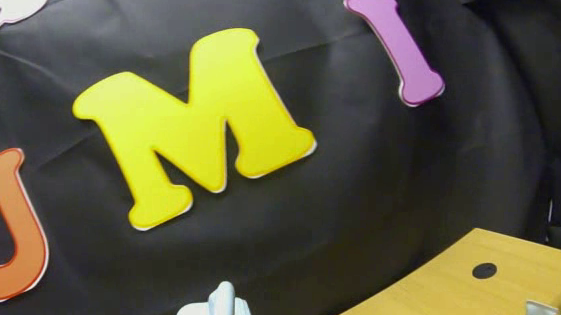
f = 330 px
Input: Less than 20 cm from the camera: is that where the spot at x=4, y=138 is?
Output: no
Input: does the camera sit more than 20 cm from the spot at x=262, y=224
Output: yes
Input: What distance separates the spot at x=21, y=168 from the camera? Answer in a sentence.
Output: The camera's distance to the spot at x=21, y=168 comes out to 41.0 cm.
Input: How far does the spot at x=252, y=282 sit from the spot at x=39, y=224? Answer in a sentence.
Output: Measured point to point, the spot at x=39, y=224 and the spot at x=252, y=282 are 38.1 cm apart.
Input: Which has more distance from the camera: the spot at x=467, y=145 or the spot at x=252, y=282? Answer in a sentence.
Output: Ranking the spot at x=252, y=282 and the spot at x=467, y=145 by depth, the farther comes out as the spot at x=467, y=145.
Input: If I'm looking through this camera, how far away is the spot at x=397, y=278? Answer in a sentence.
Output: Measured from the camera, the spot at x=397, y=278 is 55.4 cm away.
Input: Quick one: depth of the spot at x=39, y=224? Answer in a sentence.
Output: The camera's distance to the spot at x=39, y=224 comes out to 40.3 cm.
